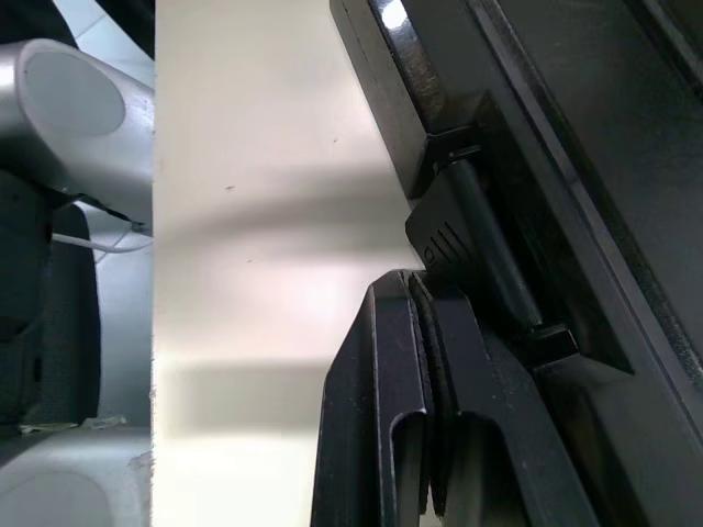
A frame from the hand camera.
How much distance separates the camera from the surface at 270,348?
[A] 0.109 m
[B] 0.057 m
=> [A]
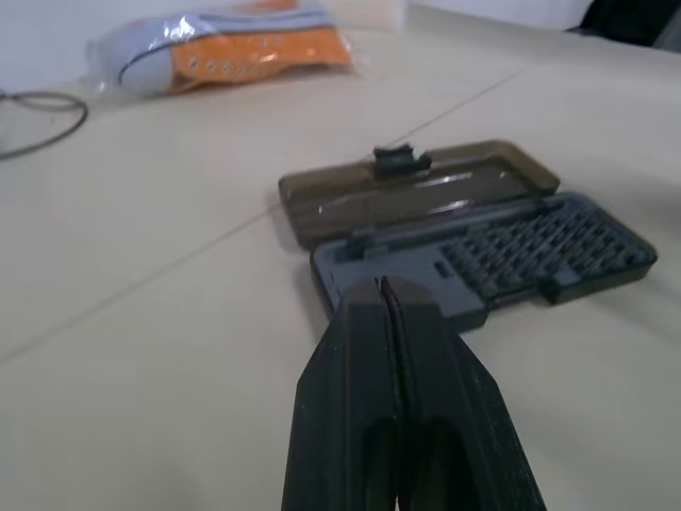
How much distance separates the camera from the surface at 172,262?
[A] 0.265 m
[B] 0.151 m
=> [A]
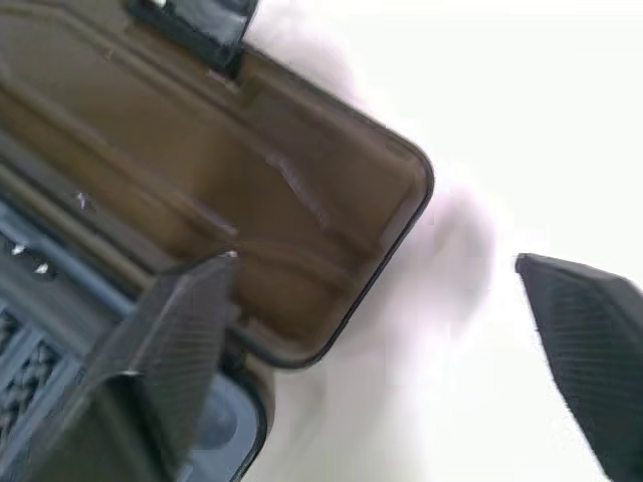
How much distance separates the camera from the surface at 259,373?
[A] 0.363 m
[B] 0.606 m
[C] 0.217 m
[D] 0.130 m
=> [D]
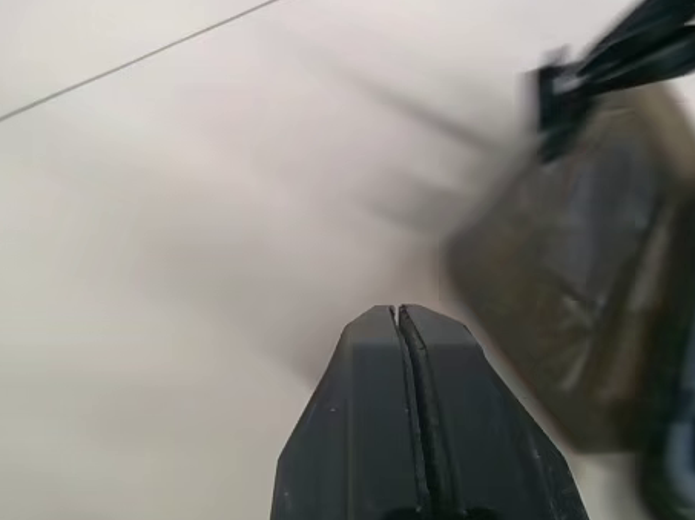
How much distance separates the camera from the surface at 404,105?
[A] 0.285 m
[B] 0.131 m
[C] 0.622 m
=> [A]
